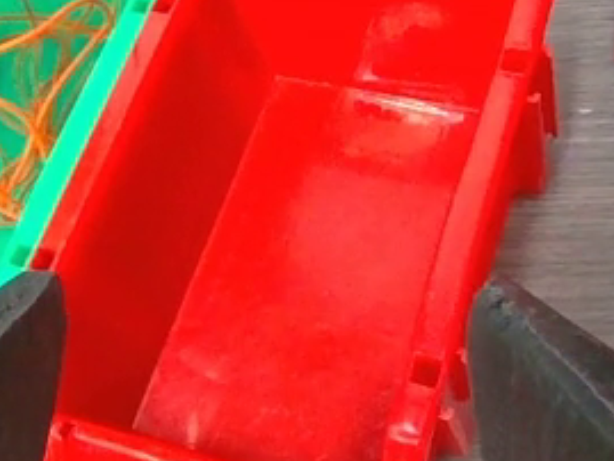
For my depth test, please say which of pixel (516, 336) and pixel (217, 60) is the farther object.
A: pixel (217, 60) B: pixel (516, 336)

A

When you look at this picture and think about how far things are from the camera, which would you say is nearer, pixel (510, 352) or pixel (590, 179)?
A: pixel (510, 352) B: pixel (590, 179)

A

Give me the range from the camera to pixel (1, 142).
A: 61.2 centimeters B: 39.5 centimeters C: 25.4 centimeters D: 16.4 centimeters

B

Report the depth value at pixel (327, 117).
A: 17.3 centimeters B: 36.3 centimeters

B

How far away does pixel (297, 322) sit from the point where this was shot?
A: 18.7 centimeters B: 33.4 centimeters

B

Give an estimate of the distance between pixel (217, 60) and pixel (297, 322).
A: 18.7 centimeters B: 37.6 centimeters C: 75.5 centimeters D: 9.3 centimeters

D

